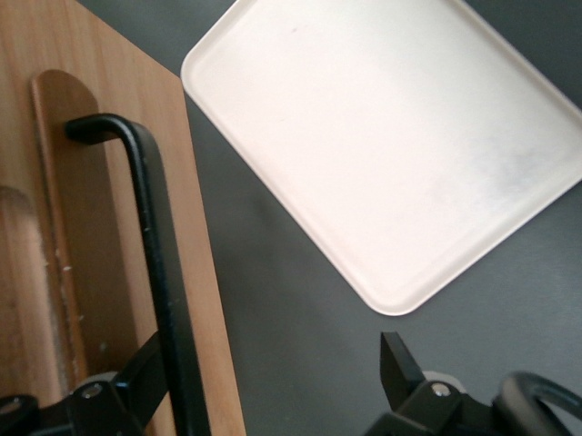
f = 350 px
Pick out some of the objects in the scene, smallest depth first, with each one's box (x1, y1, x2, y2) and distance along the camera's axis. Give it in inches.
wooden board with handle: [0, 0, 245, 435], 5.8 in
white plastic tray: [182, 0, 582, 315], 14.3 in

